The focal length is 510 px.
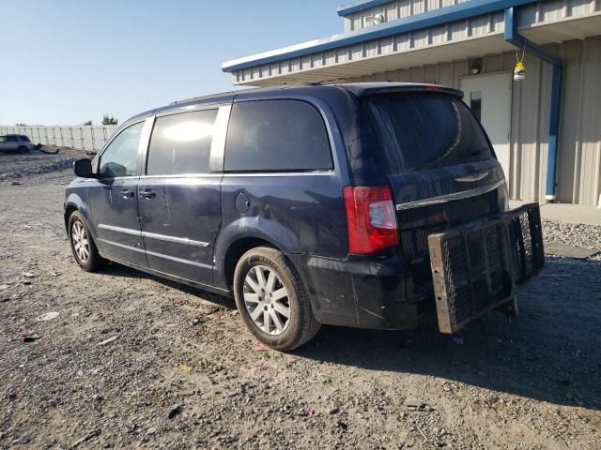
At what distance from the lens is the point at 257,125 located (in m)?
3.94

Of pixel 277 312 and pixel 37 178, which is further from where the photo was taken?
pixel 37 178

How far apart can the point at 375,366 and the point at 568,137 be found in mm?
7305

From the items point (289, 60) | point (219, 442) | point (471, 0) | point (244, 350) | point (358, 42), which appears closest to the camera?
point (219, 442)

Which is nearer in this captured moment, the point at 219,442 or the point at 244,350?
the point at 219,442

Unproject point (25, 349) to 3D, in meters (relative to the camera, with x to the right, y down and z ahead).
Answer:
(-2.22, 1.00, 4.15)

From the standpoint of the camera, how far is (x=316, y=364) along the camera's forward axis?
372 cm

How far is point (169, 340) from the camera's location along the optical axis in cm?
422

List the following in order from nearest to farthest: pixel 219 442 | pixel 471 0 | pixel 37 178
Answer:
pixel 219 442 < pixel 471 0 < pixel 37 178

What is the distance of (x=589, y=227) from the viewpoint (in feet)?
24.6

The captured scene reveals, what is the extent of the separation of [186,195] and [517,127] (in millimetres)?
7529

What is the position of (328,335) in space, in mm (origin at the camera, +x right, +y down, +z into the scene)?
(227, 905, 4219)

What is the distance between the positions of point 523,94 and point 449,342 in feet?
23.5

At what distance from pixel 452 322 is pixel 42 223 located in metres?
9.67

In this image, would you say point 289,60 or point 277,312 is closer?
point 277,312

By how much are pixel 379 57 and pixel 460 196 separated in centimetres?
707

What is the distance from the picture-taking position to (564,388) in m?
3.23

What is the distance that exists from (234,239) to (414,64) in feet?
27.3

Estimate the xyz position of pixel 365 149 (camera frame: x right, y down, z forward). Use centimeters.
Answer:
(41, -48, 323)

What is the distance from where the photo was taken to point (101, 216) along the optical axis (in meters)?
5.71

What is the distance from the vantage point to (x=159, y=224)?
475cm

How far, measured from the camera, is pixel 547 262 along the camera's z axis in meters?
5.80

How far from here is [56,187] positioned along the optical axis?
19000mm
